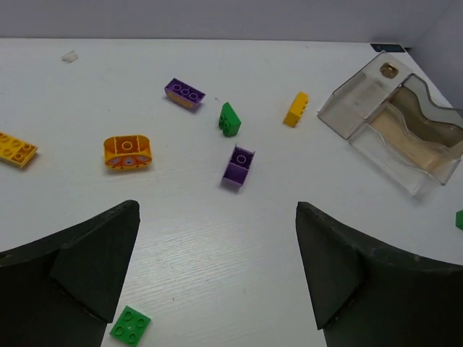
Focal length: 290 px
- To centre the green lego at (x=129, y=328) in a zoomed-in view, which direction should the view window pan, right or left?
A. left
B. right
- A.
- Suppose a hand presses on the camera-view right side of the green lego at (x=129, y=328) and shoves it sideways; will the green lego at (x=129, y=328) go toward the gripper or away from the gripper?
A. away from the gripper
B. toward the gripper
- A.
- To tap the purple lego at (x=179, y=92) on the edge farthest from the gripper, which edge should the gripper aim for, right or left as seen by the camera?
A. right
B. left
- B.
